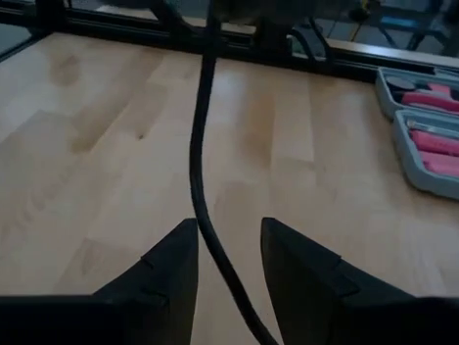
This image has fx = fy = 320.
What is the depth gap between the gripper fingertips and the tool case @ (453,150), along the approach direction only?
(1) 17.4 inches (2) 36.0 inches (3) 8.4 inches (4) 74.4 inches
3
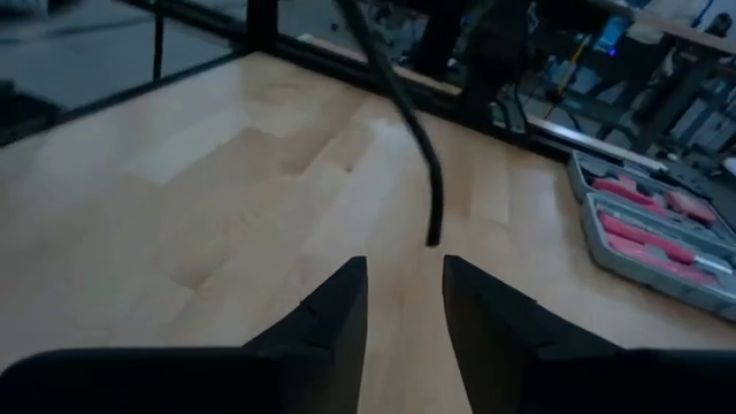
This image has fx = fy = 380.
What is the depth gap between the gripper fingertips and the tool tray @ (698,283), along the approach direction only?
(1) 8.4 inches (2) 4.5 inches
1
